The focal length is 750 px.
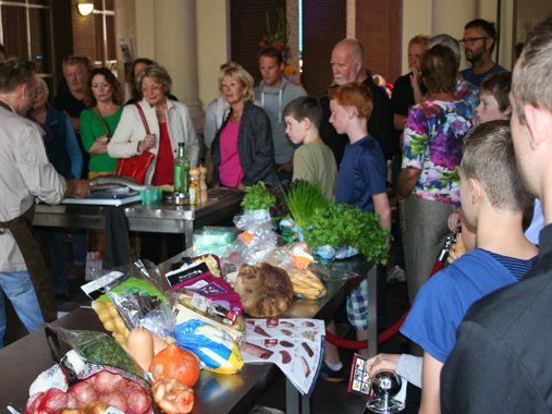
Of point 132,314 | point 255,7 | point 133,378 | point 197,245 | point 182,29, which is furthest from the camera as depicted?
point 255,7

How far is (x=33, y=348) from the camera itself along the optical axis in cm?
227

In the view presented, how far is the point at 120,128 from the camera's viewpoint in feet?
17.4

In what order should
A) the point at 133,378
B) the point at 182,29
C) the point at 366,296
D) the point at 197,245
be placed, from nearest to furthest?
the point at 133,378 < the point at 197,245 < the point at 366,296 < the point at 182,29

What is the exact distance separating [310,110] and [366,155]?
0.62 metres

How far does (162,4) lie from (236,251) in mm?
5594

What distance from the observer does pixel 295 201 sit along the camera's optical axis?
3437 mm

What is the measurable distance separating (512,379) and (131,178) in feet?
13.2

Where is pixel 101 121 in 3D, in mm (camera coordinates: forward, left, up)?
(5738, 1341, 658)

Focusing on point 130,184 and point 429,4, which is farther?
point 429,4

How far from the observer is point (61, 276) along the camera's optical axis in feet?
19.3

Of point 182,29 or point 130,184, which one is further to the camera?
point 182,29

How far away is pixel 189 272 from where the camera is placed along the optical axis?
2634 millimetres

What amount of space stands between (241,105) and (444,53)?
1.67 metres

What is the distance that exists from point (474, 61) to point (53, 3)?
7.07 metres

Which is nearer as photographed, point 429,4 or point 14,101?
point 14,101

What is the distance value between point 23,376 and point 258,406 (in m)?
1.43

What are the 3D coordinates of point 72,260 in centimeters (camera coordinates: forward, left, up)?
(671, 184, -49)

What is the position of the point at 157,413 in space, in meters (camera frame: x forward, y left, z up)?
(1.82, 0.29, -0.50)

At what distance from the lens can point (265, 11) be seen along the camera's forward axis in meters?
10.7

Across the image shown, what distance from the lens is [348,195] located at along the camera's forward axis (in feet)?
13.2

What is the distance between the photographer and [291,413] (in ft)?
8.03

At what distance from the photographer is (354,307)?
13.4ft
